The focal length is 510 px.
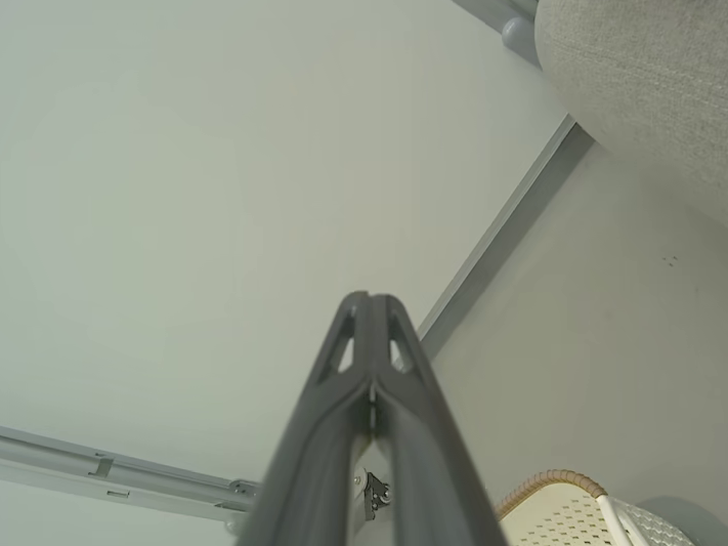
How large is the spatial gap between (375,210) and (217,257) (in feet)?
0.839

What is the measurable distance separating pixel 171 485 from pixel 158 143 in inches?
22.12

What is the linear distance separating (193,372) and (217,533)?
0.270m

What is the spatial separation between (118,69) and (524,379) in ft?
2.254

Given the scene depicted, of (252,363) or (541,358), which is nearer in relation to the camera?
(541,358)

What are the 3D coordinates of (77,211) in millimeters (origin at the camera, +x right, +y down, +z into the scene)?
(-413, -88, 711)

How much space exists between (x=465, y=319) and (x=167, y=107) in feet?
1.950

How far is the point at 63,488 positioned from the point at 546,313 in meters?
0.776

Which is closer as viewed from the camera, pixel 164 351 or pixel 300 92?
pixel 300 92

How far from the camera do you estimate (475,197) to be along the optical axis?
2.519 feet

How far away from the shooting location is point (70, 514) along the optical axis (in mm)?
736

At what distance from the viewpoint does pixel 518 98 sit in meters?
0.692

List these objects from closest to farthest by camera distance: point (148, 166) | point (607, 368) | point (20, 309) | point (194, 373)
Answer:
point (607, 368) → point (148, 166) → point (20, 309) → point (194, 373)

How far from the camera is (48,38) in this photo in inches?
23.23

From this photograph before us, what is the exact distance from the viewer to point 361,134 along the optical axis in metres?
0.698

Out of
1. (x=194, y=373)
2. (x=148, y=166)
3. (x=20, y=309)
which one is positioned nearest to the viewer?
(x=148, y=166)

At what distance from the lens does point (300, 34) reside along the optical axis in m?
0.620

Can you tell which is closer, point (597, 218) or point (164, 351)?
point (597, 218)

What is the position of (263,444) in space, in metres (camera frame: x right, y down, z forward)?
(-0.200, 0.344, 1.007)

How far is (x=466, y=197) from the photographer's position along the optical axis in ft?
2.513

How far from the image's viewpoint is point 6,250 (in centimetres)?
73.0

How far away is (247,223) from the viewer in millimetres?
753

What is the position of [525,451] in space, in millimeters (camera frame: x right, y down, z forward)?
(216, 237, 670)
